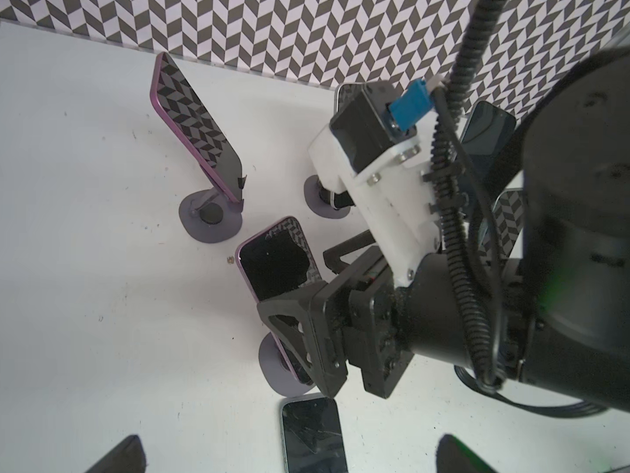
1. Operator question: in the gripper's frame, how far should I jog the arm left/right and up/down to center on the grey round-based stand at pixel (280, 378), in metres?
0.003 to the right; 0.178 down
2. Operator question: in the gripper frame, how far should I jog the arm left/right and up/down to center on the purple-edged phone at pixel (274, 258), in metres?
0.003 to the left; 0.023 down
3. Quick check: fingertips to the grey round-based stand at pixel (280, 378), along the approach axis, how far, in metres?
0.205
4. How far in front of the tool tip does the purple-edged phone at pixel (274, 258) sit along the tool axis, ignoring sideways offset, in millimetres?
191
